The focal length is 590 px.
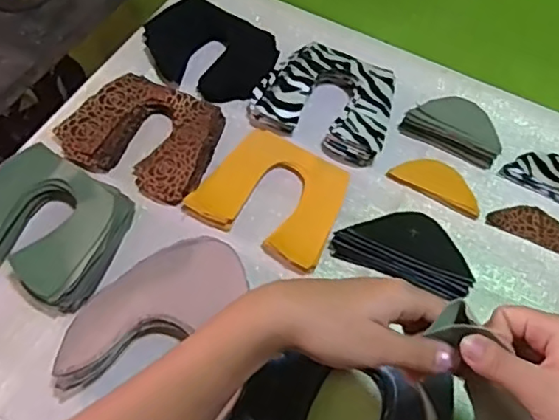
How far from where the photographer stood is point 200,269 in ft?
1.991

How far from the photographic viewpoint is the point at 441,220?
67.5 cm

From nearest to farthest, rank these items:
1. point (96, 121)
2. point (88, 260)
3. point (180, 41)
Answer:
point (88, 260), point (96, 121), point (180, 41)

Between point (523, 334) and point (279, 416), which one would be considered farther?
point (279, 416)

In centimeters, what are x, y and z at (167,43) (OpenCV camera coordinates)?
(-14.9, -22.4, 78.1)

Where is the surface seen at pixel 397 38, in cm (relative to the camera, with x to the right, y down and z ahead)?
(16.7, -24.1, 79.6)

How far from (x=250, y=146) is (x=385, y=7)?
0.899ft

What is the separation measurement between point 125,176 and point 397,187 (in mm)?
324

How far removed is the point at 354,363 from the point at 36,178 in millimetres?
435

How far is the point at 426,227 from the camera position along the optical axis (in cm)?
63.2

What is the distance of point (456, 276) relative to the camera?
59.5 cm

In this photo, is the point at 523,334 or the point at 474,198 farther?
the point at 474,198

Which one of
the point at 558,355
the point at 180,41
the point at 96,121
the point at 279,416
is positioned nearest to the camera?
the point at 558,355

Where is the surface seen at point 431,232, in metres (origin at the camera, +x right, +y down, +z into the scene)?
(0.164, 0.023, 0.630)

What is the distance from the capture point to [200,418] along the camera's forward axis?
0.362 m

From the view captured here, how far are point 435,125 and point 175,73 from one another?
34.4 cm

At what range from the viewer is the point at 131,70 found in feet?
2.520

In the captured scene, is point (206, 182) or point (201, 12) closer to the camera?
point (206, 182)

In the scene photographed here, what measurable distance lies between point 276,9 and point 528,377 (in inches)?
26.69

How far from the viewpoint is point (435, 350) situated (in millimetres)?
358

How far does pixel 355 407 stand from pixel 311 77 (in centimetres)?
37.3

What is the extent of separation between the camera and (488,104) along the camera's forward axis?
75.1 centimetres

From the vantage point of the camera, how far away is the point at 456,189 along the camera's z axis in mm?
682
